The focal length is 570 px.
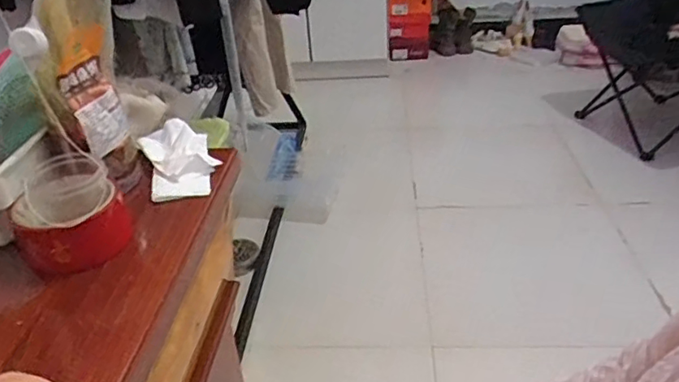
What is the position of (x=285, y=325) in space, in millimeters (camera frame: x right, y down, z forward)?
(-133, 330, 1391)

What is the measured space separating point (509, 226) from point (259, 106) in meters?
0.84

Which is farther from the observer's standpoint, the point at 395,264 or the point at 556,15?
the point at 556,15

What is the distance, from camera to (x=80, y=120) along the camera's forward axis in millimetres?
524

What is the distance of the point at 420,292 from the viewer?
156.0cm

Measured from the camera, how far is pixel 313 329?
1394 mm

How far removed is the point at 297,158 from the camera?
207.3 cm

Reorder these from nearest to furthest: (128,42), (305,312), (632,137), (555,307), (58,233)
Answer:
(58,233) → (128,42) → (305,312) → (555,307) → (632,137)

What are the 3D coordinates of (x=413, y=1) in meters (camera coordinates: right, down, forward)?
(0.344, -0.877, 2.617)

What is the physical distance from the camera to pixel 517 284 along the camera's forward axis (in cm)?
162.0

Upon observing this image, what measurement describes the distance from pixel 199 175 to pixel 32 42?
0.646 feet

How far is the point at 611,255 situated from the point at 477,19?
1.51 metres

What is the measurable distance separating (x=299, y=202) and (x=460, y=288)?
1.993 ft

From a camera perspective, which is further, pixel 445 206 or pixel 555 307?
pixel 445 206

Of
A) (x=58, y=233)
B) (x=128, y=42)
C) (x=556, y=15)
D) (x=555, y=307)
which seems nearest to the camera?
(x=58, y=233)

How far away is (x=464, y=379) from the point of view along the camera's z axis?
1.36 metres

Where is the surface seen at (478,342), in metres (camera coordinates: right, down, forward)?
(0.335, 0.364, 1.359)

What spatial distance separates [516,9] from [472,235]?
125.2 cm

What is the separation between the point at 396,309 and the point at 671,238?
89.4 centimetres

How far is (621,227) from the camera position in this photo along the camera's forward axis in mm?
1706

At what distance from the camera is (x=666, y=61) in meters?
2.03

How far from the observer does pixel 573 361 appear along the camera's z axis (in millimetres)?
1328

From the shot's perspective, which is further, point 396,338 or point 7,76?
point 396,338
